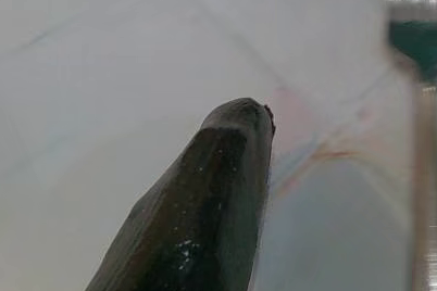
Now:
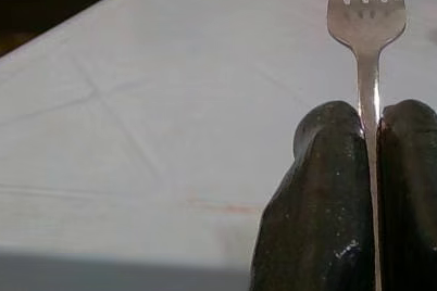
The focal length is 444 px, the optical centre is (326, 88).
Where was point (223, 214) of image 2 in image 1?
out of view
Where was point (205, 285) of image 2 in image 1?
out of view
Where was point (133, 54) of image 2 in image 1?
out of view
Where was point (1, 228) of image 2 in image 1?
out of view
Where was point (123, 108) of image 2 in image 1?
out of view
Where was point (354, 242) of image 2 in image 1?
on the gripper
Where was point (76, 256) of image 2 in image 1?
out of view
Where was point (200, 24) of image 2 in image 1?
out of view
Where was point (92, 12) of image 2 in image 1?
out of view
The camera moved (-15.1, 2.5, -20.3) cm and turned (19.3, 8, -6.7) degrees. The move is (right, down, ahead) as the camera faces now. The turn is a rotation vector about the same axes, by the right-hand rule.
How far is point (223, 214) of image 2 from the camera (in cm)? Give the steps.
Match in image 1: out of view, so can't triangulate
Depth by eye ≈ 20.6 cm
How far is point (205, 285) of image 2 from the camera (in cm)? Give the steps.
Match in image 1: out of view, so can't triangulate
Depth by eye ≈ 19.2 cm
